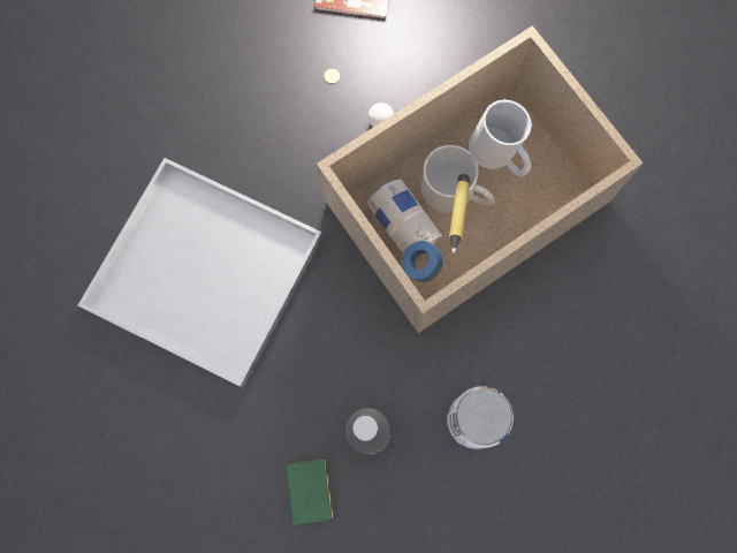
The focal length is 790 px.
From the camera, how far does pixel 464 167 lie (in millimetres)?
1261

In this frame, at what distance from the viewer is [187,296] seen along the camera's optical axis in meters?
1.246

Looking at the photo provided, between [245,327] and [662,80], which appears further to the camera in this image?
[662,80]

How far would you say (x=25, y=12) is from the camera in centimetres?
136.9

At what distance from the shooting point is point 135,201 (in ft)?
4.222

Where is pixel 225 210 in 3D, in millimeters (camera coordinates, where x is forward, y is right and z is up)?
(1276, -230, 106)

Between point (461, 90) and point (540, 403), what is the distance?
48.8 cm

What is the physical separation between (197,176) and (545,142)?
1.859ft

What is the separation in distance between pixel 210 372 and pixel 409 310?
32.4cm

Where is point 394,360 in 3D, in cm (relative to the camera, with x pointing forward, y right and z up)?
(121.7, 4.0, -12.9)

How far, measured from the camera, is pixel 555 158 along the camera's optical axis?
50.45 inches

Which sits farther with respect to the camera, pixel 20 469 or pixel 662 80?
pixel 662 80

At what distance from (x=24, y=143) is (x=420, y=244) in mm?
681

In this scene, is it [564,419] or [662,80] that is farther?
[662,80]

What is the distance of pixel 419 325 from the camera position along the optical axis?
1.156 m

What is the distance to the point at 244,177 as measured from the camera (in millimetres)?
1291

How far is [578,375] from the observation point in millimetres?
1204
